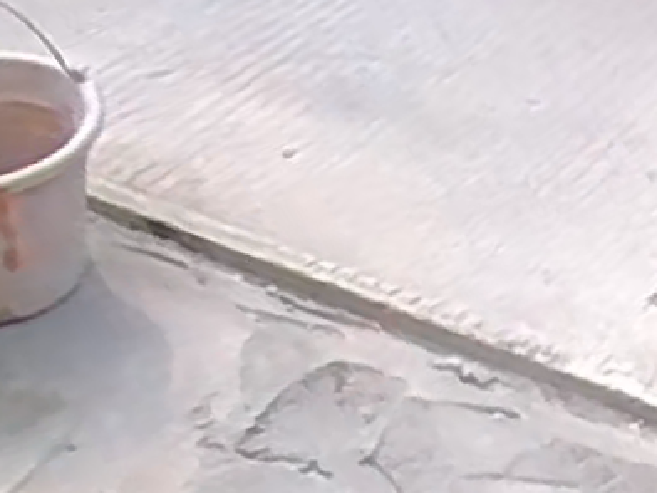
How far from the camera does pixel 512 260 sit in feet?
4.279

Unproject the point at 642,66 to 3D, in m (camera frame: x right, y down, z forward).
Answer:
(0.396, -0.228, 1.601)

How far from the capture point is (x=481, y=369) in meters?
1.205

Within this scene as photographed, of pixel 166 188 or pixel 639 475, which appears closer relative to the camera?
pixel 639 475

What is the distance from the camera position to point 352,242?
134.5cm

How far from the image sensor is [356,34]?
164.4 cm

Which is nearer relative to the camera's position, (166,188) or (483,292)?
(483,292)

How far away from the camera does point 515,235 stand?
52.70 inches

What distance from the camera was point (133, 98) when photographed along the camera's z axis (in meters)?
1.596

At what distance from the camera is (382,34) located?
5.391ft

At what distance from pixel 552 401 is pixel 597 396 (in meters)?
0.043

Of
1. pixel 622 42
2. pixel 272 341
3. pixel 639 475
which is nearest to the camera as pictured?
pixel 639 475

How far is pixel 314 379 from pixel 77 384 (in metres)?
0.215

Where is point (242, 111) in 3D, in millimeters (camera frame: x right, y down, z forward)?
(-99, -157, 1535)

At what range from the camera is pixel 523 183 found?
1.412 meters

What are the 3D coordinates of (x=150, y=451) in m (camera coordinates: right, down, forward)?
(-0.156, 0.182, 1.155)

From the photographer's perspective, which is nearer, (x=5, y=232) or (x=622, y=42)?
(x=5, y=232)

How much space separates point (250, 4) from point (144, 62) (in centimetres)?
18.2

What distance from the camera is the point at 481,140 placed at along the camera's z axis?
1.474 m

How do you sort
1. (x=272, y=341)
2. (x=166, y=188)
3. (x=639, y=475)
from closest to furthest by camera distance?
(x=639, y=475)
(x=272, y=341)
(x=166, y=188)

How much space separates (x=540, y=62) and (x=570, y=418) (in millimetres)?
584

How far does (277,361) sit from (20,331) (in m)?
0.242

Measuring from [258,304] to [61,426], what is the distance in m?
0.230
